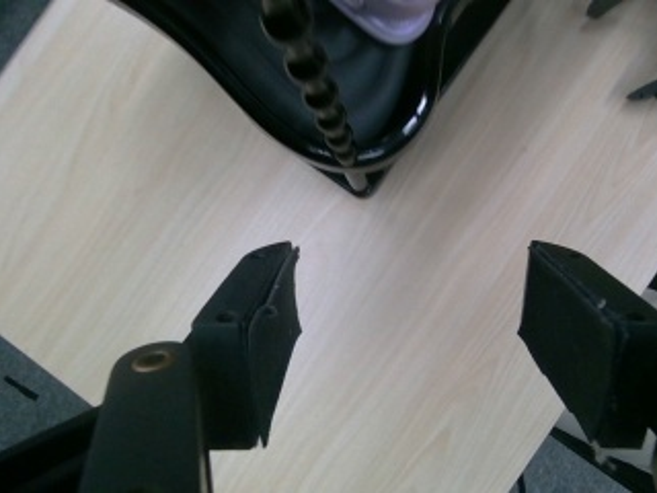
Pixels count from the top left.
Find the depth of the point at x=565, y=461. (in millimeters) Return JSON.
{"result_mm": 948}
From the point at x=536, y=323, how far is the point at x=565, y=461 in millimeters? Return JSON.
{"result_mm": 1088}
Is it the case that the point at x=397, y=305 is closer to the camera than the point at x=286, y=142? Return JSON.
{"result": false}
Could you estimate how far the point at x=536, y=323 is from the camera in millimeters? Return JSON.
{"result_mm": 93}
